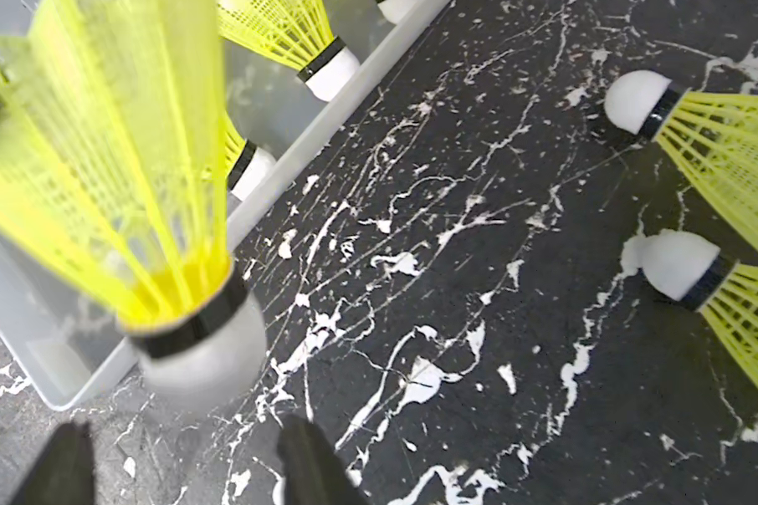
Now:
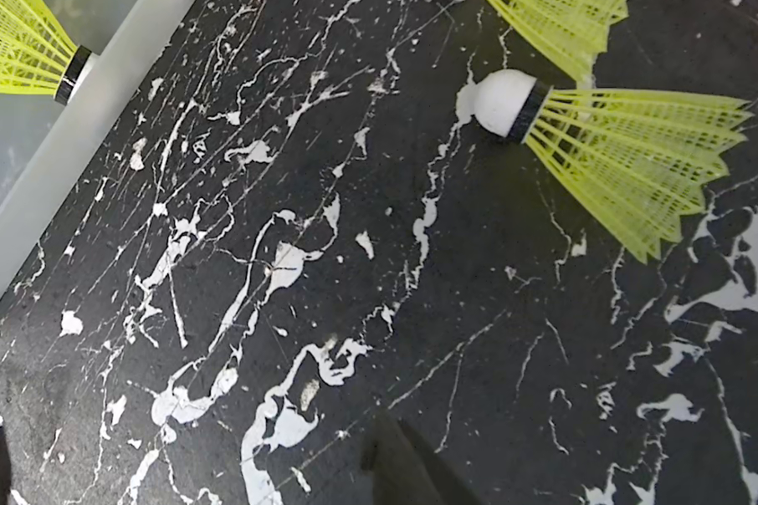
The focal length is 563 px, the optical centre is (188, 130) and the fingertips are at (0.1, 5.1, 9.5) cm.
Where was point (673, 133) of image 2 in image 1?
out of view
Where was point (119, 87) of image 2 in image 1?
[280, 180]
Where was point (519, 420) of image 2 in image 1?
out of view
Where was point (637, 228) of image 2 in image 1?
out of view
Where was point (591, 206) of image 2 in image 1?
out of view
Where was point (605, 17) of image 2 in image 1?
out of view
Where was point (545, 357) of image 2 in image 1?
out of view
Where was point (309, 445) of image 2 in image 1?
out of view
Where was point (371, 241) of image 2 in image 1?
[514, 375]
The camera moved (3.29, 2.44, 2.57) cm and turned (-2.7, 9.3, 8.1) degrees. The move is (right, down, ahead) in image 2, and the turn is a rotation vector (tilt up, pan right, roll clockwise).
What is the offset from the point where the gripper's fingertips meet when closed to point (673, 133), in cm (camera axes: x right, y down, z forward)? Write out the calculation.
In image 1: out of view, so can't triangulate
Estimated depth ≈ 19.2 cm
Right of the camera = (x − centre x) × depth ÷ focal length = (673 − 188) × 19.2 ÷ 563 = 16.5 cm
Down from the camera = (y − centre y) × depth ÷ focal length = (133 − 130) × 19.2 ÷ 563 = 0.1 cm
Offset = (right, down, depth) − fingertips = (16.5, 0.1, 19.2) − (0.1, 5.1, 9.5) = (16.4, -5.0, 9.7) cm
If I closed now, would that point be between the fingertips? no
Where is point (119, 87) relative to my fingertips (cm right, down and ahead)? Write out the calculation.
In image 1: (280, 180)
Lens distortion: small
With the camera's turn undone = (280, 180) rotated by (2.7, -9.3, -8.1) degrees = (192, 146)
Parallax in x = 192 − 119 = 73 px
Pixels from centre = 192 − 188 = 4 px
Depth = (focal length × move right − pixels from centre × move ahead) ÷ parallax = (563 × 3.29 − 4 × 2.57) ÷ 73 = (1852.27 − 10.28) ÷ 73 = 1841.99 ÷ 73 = 25.2 cm
Right of the camera = (x − centre x) × depth ÷ focal length = (119 − 188) × 25.2 ÷ 563 = -3.1 cm
Down from the camera = (y − centre y) × depth ÷ focal length = (87 − 130) × 25.2 ÷ 563 = -1.9 cm
Offset = (right, down, depth) − fingertips = (-3.1, -1.9, 25.2) − (0.1, 5.1, 9.5) = (-3.2, -7.0, 15.7) cm
If I closed now, would that point be between the fingertips? no
